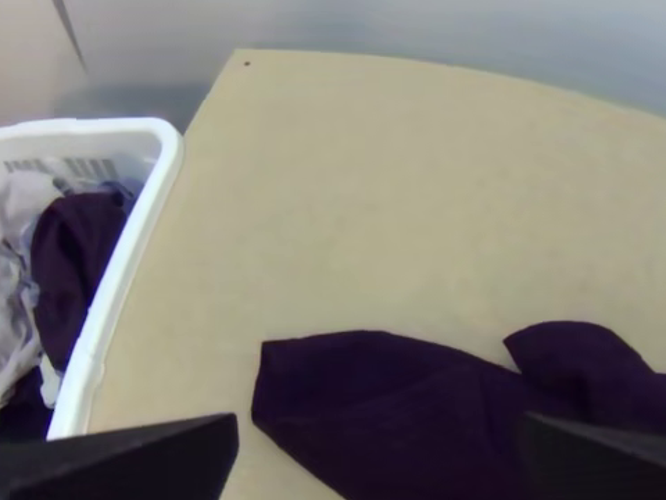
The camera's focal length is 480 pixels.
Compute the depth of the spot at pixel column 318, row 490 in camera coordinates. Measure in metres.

0.259 m.

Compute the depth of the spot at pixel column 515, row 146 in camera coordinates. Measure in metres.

0.388 m.

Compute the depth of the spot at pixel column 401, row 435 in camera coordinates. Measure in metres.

0.257 m.

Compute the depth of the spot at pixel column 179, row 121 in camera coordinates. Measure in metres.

0.786 m.

